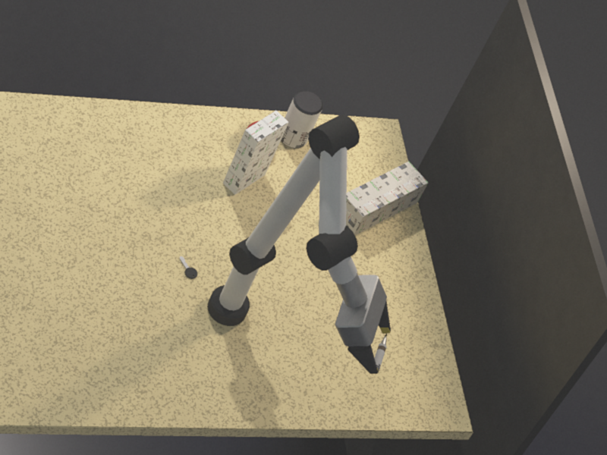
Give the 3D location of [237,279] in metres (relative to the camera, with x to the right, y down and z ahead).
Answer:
(-0.127, 0.101, 3.731)

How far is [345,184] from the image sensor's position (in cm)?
335.3

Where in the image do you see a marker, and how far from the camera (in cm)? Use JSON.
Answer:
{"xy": [380, 352], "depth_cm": 351.9}

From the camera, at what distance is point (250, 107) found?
17.917 feet

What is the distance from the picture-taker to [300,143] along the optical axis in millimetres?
4150

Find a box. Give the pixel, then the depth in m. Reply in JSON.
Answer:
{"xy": [255, 152], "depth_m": 3.933}

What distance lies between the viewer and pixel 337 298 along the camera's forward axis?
3.948 metres

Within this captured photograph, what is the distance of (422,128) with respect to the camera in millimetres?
5610

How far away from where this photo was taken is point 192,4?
222.05 inches

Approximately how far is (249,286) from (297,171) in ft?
1.241

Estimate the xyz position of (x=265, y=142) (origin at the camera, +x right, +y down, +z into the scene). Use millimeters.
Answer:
(-77, -175, 3939)

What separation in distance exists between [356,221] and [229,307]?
0.385m

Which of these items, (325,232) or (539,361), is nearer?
(325,232)

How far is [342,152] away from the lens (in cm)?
335.1

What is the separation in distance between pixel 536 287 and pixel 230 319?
0.620 meters

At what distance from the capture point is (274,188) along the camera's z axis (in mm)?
4078

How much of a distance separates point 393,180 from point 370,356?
2.407 feet

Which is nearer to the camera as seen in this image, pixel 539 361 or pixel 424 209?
pixel 539 361

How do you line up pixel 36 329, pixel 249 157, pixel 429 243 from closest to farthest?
pixel 36 329 < pixel 249 157 < pixel 429 243
